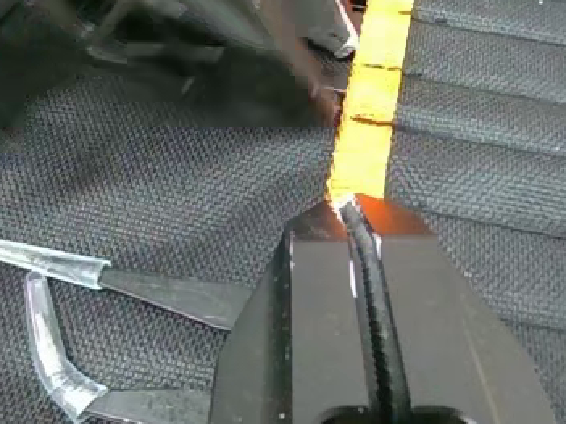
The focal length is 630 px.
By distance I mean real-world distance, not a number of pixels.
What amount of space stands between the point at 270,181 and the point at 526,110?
48mm

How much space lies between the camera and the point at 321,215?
0.307ft

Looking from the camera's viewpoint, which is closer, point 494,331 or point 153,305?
point 494,331

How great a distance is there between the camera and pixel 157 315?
0.320 ft

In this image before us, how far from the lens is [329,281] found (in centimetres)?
7.1

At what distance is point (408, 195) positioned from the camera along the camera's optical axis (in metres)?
0.106

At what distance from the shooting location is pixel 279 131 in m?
0.113

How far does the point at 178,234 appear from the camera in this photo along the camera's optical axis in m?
0.105

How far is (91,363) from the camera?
0.307 ft

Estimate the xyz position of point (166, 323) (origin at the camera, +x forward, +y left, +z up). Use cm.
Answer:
(9.7, 1.7, -1.7)

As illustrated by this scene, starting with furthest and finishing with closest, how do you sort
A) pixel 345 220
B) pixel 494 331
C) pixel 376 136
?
pixel 376 136
pixel 345 220
pixel 494 331

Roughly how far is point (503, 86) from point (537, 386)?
0.230ft

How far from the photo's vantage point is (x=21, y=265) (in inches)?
4.02

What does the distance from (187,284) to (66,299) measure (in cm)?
1.9

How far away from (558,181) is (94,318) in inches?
3.06

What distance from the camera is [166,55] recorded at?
0.373 ft

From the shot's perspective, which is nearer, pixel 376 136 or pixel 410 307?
pixel 410 307

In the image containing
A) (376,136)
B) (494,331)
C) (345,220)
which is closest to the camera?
(494,331)

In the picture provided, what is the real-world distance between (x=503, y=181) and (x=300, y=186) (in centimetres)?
3.4

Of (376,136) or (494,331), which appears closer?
(494,331)

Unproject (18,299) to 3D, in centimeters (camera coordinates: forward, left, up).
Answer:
(9.9, 4.1, -1.3)

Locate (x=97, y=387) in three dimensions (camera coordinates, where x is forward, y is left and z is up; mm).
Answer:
(91, 26, -25)
